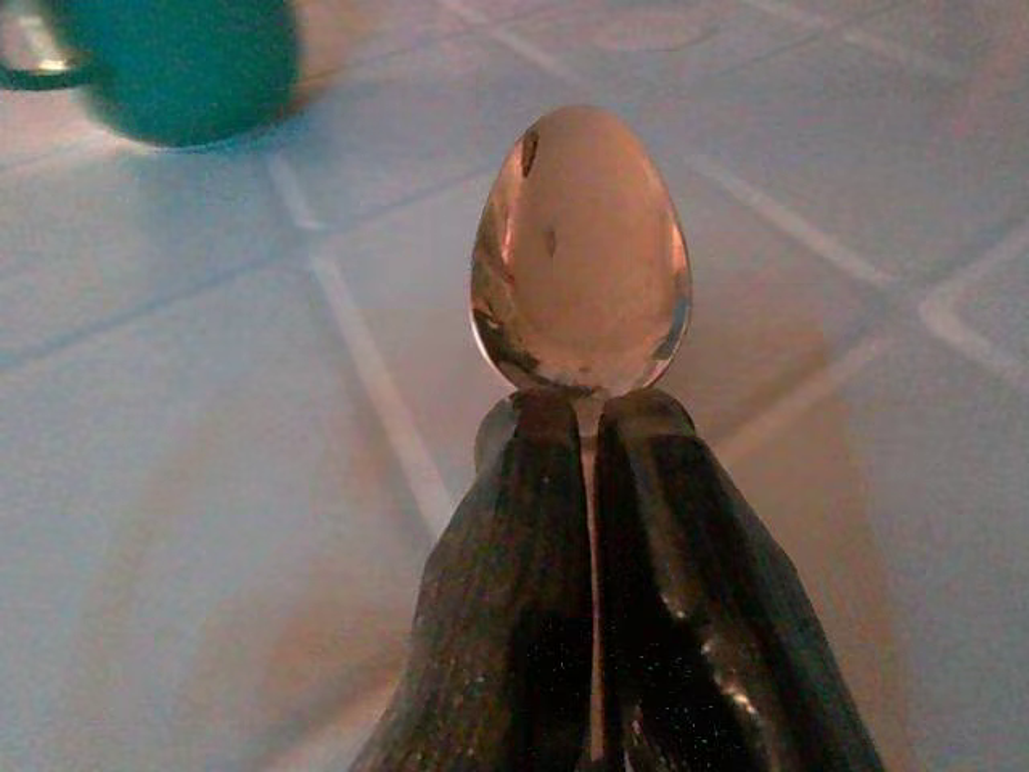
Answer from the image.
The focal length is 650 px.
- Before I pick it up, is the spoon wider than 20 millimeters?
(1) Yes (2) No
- (1)
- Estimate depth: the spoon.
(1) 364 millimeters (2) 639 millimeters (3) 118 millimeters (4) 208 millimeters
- (3)
